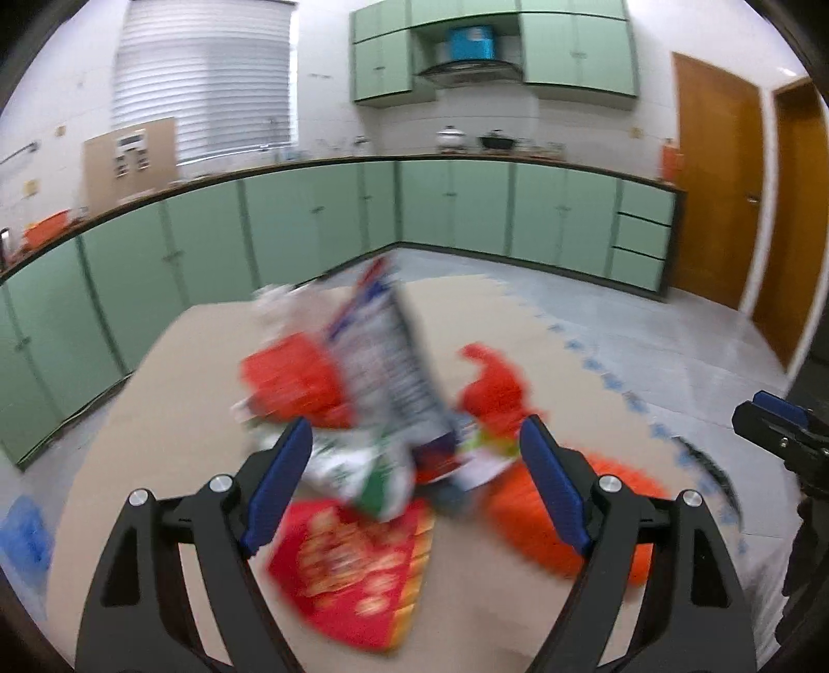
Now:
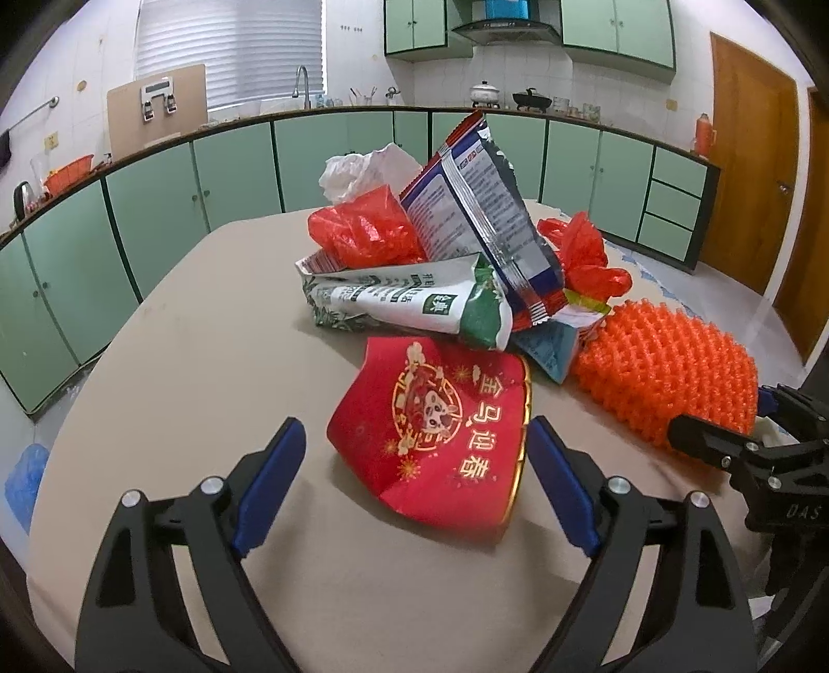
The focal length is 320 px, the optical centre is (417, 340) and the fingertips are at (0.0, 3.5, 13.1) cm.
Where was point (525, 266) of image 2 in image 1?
[424, 431]
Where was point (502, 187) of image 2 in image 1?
[405, 352]
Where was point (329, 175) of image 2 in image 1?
[259, 310]
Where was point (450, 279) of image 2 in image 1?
[355, 447]
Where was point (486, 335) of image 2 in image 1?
[377, 511]
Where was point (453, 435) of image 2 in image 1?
[359, 579]
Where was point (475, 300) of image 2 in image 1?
[369, 478]
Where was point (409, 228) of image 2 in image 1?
[329, 380]
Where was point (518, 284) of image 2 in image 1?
[420, 446]
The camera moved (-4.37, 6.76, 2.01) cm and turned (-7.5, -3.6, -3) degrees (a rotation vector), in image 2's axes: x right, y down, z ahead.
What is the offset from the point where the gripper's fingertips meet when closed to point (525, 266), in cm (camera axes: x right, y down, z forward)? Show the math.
In image 1: (424, 431)
Lens distortion: small
Corrected for the turn = (424, 431) rotated by (7.5, 3.6, 3) degrees = (440, 388)
Disparity in y = 388 - 266 = 122 px
Pixels from centre = 388 - 340 = 48 px
Depth = (focal length * move down - pixels from centre * move ahead) / disparity = (320 * 6.76 - 48 * 2.01) / 122 = (2163.2 - 96.48) / 122 = 2066.72 / 122 = 16.9 cm
Right of the camera: about 6.0 cm
Down from the camera: about -4.2 cm
Offset = (right, down, depth) - fingertips = (6.0, -4.2, 16.9) - (0.0, 3.5, 13.1) = (6.0, -7.7, 3.8) cm
Is that point where the fingertips would close? no
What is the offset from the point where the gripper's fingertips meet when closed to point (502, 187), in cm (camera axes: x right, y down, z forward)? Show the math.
In image 1: (405, 352)
Lens distortion: too large to triangulate
Estimated depth: about 15.6 cm
Right of the camera: about 4.7 cm
Down from the camera: about -8.4 cm
Offset = (right, down, depth) - fingertips = (4.7, -8.4, 15.6) - (0.0, 3.5, 13.1) = (4.7, -11.9, 2.5) cm
Is that point where the fingertips would close? no
